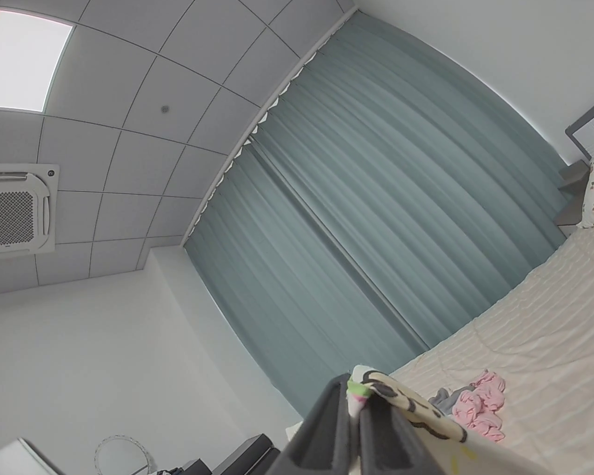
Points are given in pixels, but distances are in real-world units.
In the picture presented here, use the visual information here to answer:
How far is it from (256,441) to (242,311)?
1319mm

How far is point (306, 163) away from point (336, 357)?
1732 mm

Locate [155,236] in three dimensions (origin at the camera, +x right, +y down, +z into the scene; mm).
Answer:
(-1674, -25, 2713)

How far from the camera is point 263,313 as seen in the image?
7.904ft

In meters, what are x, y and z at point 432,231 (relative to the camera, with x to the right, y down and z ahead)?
(0.939, -0.051, 1.501)

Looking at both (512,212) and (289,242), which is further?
(289,242)

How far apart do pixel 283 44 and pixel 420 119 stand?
1.342 meters

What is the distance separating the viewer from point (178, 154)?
6.972 feet

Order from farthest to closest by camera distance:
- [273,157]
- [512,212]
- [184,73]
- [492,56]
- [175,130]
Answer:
1. [273,157]
2. [175,130]
3. [184,73]
4. [512,212]
5. [492,56]

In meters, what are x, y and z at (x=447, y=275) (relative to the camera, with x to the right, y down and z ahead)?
(1.036, 0.259, 1.446)

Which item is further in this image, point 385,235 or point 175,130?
point 175,130

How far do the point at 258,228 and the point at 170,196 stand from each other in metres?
1.017

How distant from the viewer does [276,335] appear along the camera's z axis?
233.2cm

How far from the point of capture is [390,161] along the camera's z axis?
165.1 centimetres

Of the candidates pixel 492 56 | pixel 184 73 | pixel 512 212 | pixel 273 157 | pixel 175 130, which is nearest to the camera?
pixel 492 56

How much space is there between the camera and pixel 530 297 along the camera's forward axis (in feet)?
2.546

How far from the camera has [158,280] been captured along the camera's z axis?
271.1 cm

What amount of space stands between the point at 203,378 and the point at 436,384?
2.396 metres

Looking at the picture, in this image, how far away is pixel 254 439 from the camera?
6.343 feet

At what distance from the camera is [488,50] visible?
918mm

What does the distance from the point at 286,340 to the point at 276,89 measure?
2443mm

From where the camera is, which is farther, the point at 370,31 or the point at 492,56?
the point at 370,31

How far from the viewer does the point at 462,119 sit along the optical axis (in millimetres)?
1347
